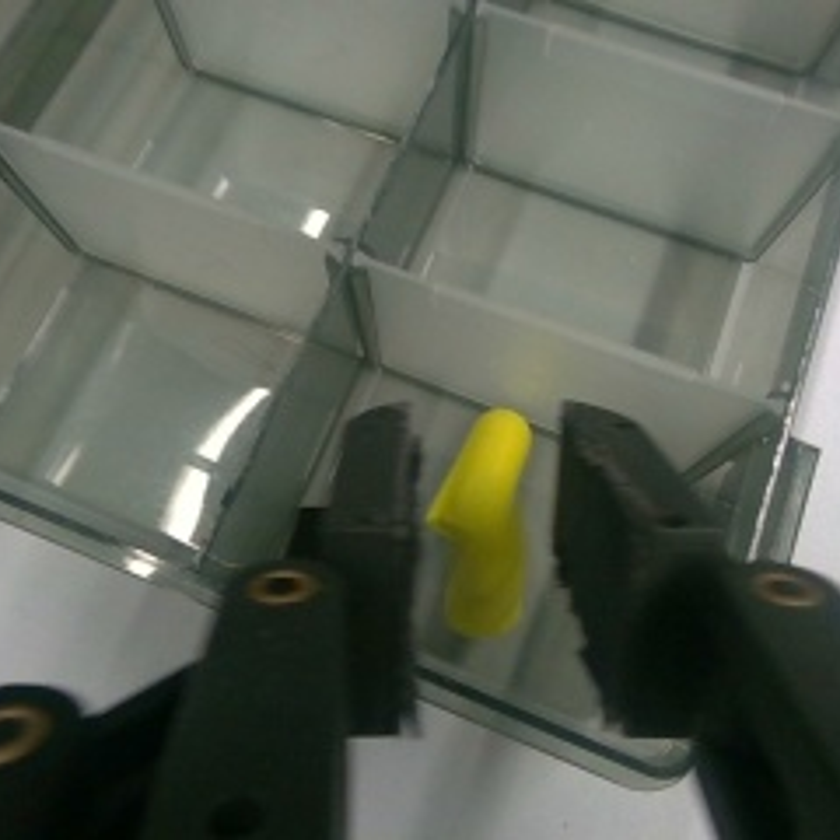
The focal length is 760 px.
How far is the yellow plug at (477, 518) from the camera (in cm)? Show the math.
True span ≈ 3.7 cm
Edges: (472, 635), (482, 418)
Span in the image = √((482 − 472)² + (635 − 418)²) = 217 px
Depth = focal length × true span / span in the image = 760 × 3.7 / 217 = 13.0 cm
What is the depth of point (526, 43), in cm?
12.3
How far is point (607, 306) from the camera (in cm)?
15.0
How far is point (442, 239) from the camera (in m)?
0.154
